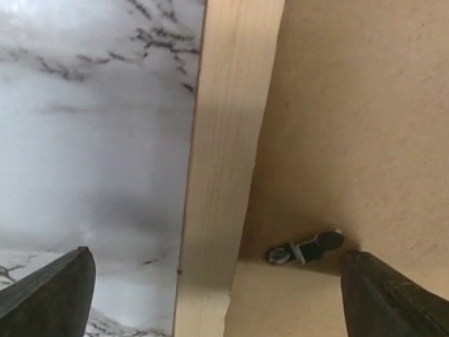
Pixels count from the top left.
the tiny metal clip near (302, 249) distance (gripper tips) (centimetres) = 2.5
